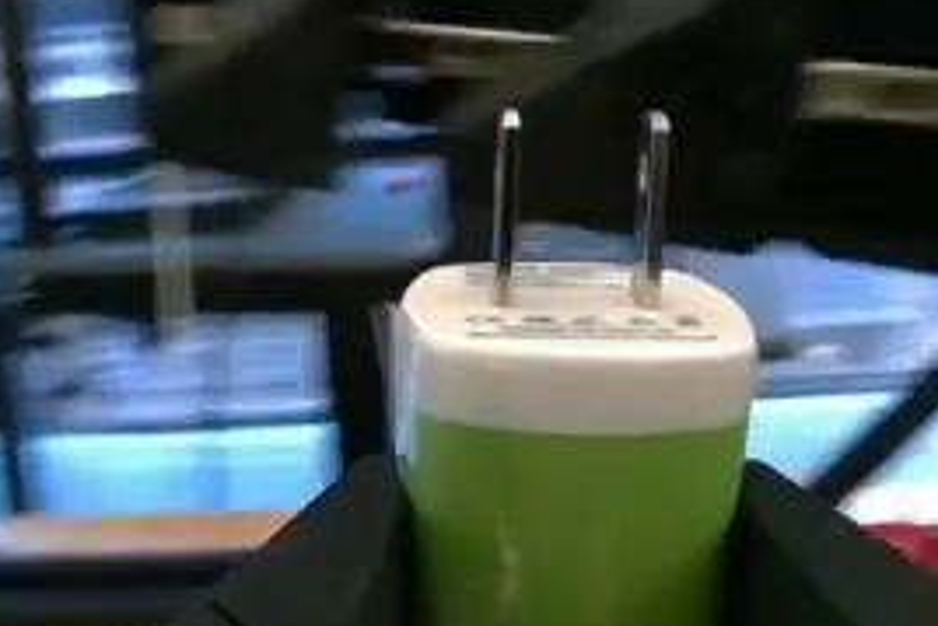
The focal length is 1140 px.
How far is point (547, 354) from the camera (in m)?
0.092
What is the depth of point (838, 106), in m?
0.202
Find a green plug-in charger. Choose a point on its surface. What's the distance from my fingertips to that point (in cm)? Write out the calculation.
Where the fingertips would meet: pixel (553, 510), depth ≈ 11.0 cm
Green plug-in charger: pixel (572, 368), depth ≈ 9.2 cm
Ahead = object depth − fingertip depth = 9.2 − 11.0 = -1.8 cm
Right of the fingertips ≈ 0.0 cm
Down from the fingertips ≈ -1.4 cm
Straight-line distance = √(ahead² + right² + down²) = √((-1.8)² + 0.0² + (-1.4)²) = 2.3 cm
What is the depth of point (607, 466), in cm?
9.3
